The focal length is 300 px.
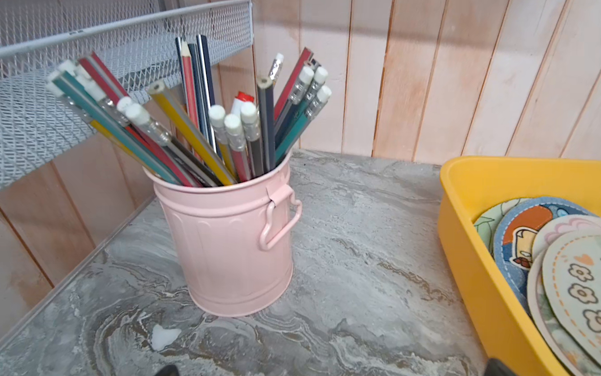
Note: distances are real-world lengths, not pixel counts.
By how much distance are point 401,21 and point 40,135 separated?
38.5 centimetres

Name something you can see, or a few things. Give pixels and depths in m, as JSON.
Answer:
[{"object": "box wall", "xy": [461, 229], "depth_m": 0.215}]

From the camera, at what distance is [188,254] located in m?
0.215

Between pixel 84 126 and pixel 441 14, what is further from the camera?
pixel 441 14

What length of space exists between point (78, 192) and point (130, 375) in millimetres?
209

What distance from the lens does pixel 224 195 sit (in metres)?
0.177

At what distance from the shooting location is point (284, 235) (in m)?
0.227

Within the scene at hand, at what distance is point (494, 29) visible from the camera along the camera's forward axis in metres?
0.362

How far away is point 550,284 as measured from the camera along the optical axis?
0.219m

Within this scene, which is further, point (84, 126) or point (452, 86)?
point (452, 86)

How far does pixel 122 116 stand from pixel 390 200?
0.284 m

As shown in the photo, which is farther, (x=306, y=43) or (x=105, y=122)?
(x=306, y=43)

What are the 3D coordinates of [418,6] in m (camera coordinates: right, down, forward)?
(0.150, -0.214, 0.373)

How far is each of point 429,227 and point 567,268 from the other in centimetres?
12.3

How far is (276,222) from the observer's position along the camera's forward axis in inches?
8.26

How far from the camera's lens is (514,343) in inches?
6.04

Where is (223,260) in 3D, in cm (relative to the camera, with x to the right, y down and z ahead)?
(-5.0, 4.6, 20.6)

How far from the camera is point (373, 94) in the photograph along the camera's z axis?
17.03 inches
